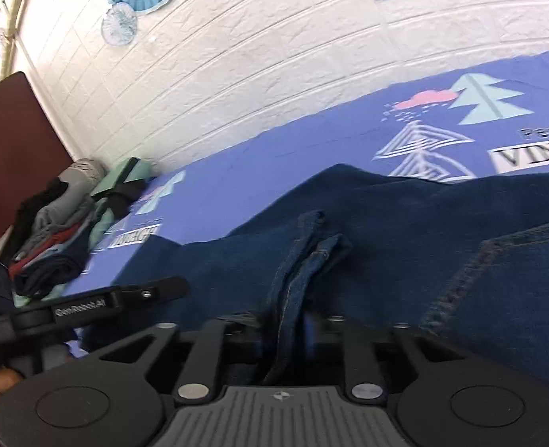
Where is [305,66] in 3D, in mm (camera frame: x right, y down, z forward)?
(54, -283, 482)

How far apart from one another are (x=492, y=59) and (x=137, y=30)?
27.30 inches

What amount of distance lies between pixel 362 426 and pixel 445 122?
0.30m

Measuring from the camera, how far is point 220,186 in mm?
414

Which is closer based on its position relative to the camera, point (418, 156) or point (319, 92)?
point (418, 156)

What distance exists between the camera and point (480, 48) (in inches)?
13.27

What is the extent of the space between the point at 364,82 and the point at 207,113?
0.34m

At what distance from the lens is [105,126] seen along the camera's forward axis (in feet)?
2.42

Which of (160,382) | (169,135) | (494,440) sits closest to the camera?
(494,440)

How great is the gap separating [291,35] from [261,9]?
74 mm

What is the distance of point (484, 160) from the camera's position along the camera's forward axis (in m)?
0.19

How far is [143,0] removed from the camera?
1.460 ft

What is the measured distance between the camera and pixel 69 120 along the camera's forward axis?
77.1 centimetres

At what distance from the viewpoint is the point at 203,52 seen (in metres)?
0.52

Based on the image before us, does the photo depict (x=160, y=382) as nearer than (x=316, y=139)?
Yes

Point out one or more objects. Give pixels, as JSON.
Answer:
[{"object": "dark red board", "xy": [6, 149]}, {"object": "denim", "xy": [300, 259]}]

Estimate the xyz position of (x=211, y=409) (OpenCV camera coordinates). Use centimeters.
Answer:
(-1.3, 3.7, 5.0)

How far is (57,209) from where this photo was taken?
49.9 centimetres
